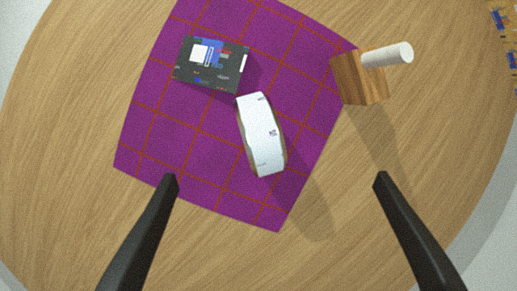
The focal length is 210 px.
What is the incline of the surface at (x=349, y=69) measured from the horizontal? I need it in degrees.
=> 90°.
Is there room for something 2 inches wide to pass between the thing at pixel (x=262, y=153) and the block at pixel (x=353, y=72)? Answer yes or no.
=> Yes.
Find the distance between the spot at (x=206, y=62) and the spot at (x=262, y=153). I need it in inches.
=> 5 inches.
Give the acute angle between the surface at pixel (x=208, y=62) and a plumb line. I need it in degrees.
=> 80°.
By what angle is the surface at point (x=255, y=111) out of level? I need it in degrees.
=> 39°.
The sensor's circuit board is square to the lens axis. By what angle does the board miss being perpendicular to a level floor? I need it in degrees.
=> 76°.
